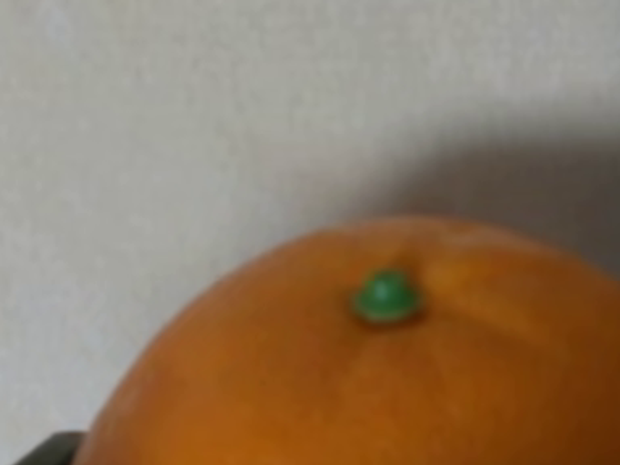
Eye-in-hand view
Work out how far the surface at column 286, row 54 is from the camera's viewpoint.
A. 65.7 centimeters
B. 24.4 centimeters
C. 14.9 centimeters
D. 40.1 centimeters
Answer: C.
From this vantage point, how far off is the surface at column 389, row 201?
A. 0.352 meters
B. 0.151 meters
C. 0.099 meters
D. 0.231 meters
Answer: B.
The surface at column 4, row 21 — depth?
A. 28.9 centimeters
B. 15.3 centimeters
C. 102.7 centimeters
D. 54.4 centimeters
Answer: B.
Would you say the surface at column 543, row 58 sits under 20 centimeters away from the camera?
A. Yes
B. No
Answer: A.
